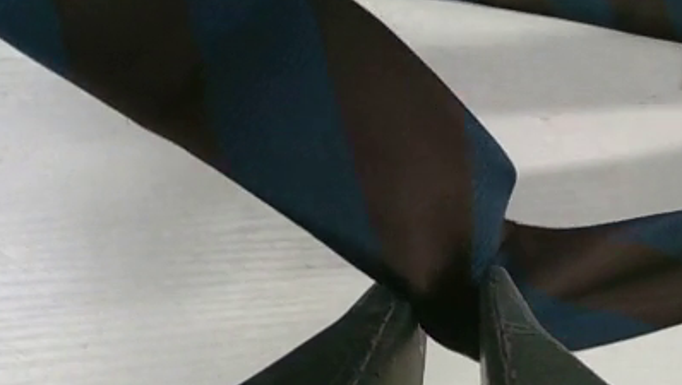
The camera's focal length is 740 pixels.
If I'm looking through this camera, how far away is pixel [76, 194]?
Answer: ~9.2 in
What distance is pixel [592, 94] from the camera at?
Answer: ~10.4 in
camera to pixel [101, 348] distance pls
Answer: ~9.6 in
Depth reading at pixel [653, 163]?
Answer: ~10.9 in
